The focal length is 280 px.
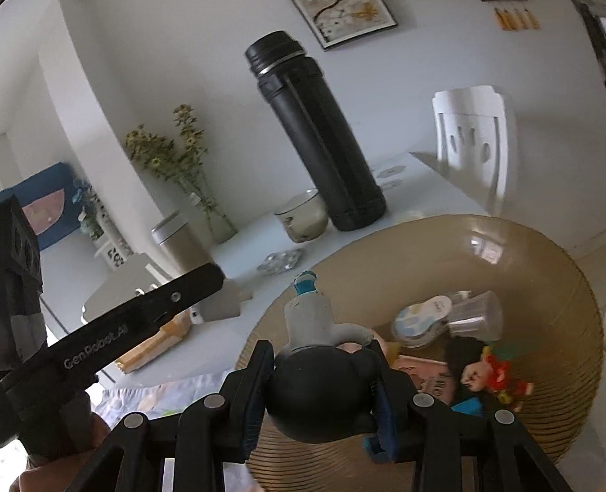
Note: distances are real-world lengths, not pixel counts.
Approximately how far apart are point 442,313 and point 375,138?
0.78 m

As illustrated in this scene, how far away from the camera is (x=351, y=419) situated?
8.2cm

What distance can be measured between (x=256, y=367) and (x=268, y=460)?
0.334 ft

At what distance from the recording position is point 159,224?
0.45 m

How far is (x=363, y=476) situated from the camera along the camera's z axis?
0.13 meters

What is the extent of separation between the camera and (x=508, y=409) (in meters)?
0.12

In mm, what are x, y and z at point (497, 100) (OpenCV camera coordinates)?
(336, -271, 352)

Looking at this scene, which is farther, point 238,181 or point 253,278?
point 238,181

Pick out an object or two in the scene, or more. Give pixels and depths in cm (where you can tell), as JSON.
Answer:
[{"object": "pale oval packet", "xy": [419, 322], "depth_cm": 22.6}, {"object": "clear plastic cup", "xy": [478, 315]}]

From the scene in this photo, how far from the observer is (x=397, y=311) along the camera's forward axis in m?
0.27

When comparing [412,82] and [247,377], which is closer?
[247,377]

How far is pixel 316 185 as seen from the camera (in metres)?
0.51

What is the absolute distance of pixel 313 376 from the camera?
87 mm

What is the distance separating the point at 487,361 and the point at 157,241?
0.51 meters

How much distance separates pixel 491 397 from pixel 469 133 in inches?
23.63

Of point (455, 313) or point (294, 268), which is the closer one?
point (455, 313)

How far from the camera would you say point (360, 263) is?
11.30 inches

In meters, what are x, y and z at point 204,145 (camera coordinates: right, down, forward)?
(-0.348, -0.363, 0.894)
